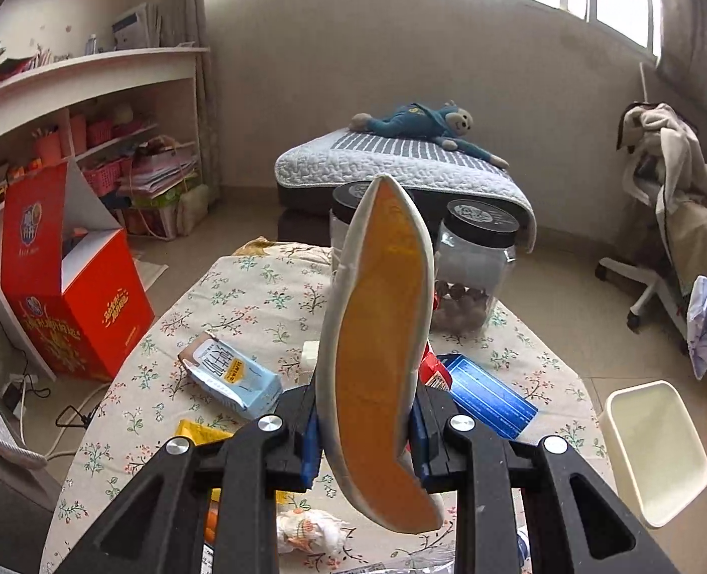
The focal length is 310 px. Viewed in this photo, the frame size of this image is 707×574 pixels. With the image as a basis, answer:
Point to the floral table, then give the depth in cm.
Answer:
(252, 298), 42.5 cm

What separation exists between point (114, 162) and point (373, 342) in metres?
1.295

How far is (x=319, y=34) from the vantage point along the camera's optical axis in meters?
0.860

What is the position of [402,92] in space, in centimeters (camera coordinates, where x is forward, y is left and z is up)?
(96.5, -17.4, 71.6)

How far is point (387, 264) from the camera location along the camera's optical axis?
0.085m

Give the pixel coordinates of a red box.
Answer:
(72,278)

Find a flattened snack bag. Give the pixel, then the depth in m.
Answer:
[377,353], 0.085 m

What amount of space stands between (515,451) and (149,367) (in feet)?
1.293

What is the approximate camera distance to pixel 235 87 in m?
1.013

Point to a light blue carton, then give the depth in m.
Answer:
[232,374], 0.297 m

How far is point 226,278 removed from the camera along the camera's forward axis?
46.1 centimetres

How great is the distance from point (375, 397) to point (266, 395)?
0.748ft

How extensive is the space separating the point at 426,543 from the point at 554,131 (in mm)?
1322

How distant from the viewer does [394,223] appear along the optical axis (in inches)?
3.34

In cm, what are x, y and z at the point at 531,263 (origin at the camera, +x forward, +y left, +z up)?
(106.3, -69.1, 9.5)

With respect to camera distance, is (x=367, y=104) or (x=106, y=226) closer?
(x=106, y=226)

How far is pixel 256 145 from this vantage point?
116.7 cm

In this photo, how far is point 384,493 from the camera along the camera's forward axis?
3.39 inches

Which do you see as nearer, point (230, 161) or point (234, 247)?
point (234, 247)

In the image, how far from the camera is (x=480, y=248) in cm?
31.6

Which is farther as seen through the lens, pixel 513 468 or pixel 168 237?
pixel 168 237
